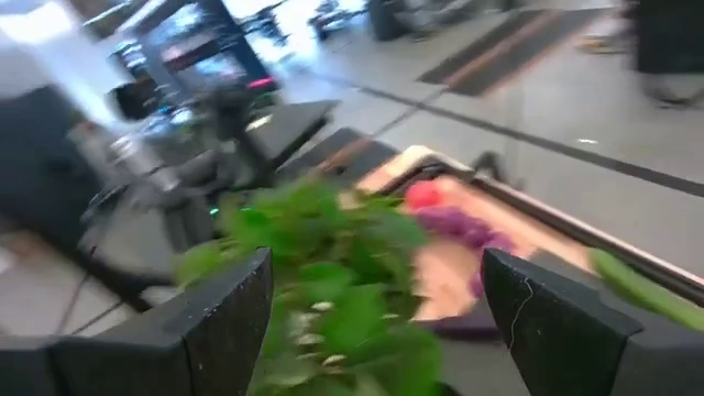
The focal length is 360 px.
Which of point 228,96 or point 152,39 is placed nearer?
point 228,96

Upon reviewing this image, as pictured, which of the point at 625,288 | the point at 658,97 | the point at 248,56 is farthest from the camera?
the point at 658,97

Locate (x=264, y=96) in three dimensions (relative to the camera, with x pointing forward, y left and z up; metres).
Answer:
(0.994, 0.233, 0.292)

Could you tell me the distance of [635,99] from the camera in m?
2.072

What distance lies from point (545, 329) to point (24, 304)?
4937mm

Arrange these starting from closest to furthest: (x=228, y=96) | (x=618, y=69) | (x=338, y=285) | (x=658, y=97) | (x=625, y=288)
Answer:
(x=338, y=285), (x=625, y=288), (x=228, y=96), (x=658, y=97), (x=618, y=69)

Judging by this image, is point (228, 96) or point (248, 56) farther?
point (248, 56)

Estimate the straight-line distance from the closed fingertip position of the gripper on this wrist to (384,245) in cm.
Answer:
12.7

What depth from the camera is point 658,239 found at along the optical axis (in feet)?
4.614

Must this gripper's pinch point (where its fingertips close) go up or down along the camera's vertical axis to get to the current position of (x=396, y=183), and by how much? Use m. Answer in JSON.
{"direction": "up", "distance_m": 0.066}

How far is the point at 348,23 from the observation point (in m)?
5.603

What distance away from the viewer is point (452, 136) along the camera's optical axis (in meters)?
2.594

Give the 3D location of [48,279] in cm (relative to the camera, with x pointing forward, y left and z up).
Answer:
(380.9, 322.4, -84.9)

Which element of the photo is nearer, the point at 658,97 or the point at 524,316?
the point at 524,316

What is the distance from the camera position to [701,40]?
73.29 inches

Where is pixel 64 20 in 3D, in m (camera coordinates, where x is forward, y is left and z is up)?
(3.899, 3.127, 1.992)

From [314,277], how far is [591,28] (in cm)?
373.8

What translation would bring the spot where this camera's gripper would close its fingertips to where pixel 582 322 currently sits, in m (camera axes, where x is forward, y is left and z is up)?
(-0.041, -0.034, -0.005)

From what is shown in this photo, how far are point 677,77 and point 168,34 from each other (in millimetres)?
2603

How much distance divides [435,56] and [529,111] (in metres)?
1.849

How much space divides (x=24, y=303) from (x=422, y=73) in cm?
472.3

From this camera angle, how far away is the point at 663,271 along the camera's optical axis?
0.502m

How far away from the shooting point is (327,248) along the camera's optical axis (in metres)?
0.235

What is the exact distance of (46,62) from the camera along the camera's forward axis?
13.000 feet

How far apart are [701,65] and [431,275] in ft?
7.611

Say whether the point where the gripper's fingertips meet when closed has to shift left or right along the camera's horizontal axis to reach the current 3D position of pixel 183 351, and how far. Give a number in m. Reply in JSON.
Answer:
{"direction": "left", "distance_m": 0.037}

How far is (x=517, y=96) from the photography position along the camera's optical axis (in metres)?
2.635
